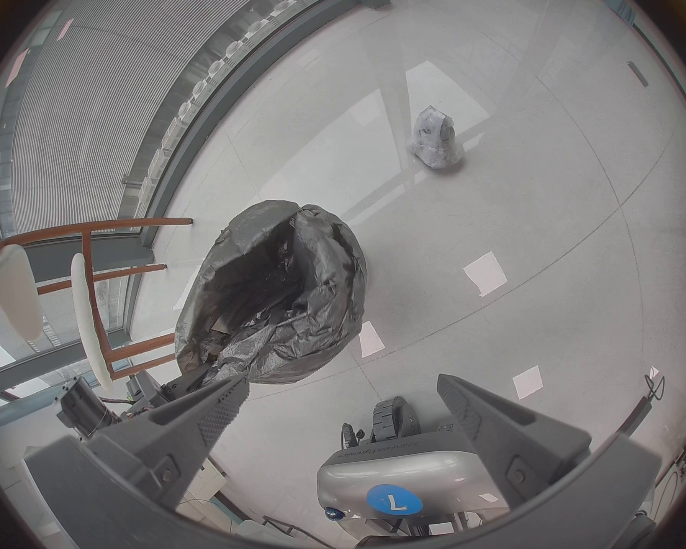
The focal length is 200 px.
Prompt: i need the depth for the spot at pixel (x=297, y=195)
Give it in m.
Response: Roughly 0.461 metres from the viewpoint.

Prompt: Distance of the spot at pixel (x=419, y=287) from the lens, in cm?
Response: 39.0 centimetres.

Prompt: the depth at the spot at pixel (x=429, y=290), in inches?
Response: 15.1 inches, roughly.

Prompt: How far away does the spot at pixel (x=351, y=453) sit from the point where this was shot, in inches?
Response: 11.3 inches or so.

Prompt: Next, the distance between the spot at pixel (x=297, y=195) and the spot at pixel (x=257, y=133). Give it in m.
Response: Approximately 0.258 metres.

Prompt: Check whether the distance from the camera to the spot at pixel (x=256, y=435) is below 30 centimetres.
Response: No.

